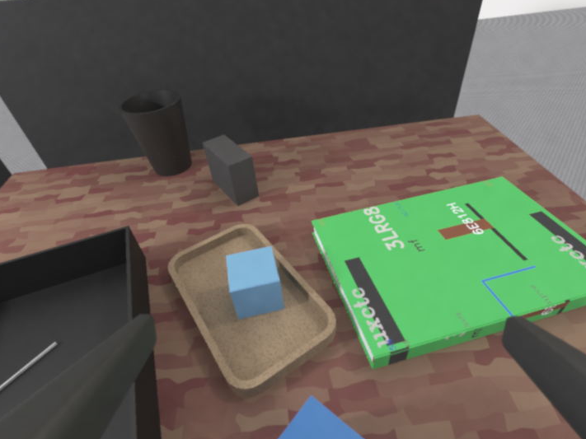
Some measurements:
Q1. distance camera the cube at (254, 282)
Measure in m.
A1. From the viewpoint of this photo, the cube at (254, 282) is 0.261 metres away.

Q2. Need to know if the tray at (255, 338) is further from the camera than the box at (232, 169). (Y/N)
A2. N

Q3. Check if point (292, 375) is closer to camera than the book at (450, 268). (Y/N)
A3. Y

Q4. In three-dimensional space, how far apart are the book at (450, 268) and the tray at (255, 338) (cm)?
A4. A string stretched from the book at (450, 268) to the tray at (255, 338) would measure 17.1 centimetres.

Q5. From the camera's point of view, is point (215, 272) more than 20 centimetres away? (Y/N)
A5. Y

